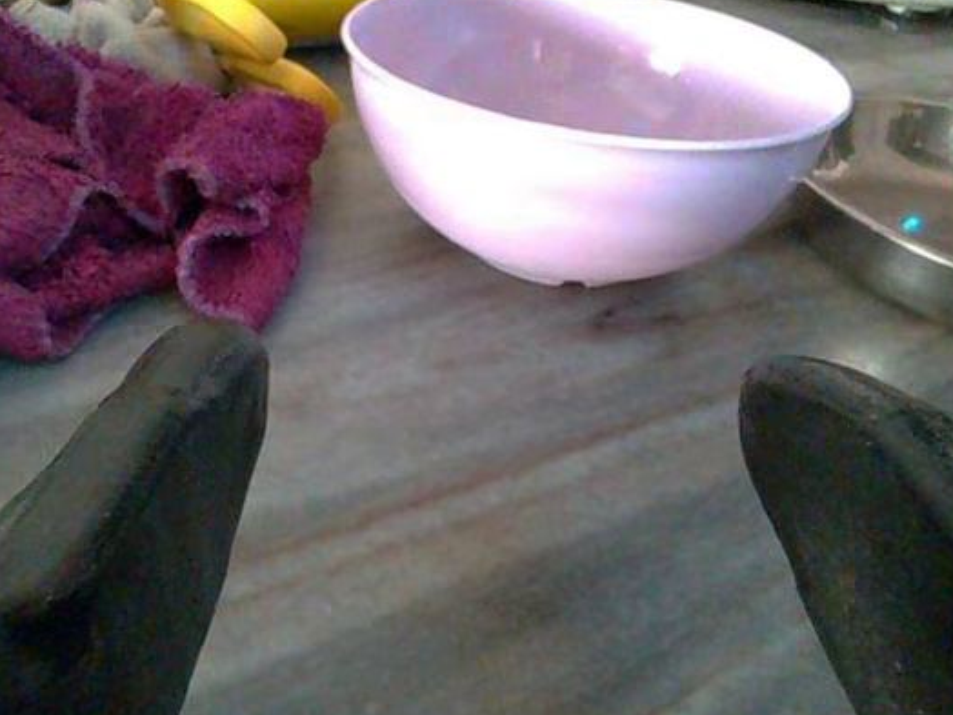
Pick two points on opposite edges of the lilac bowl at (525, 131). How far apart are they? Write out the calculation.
Real size ≈ 11.0 cm
Edges: (364, 122), (820, 148)
Size in the image = sqrt((820 - 364)^2 + (148 - 122)^2) = 457 px
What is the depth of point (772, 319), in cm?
21.3
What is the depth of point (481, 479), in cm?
15.9
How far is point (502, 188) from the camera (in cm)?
17.0
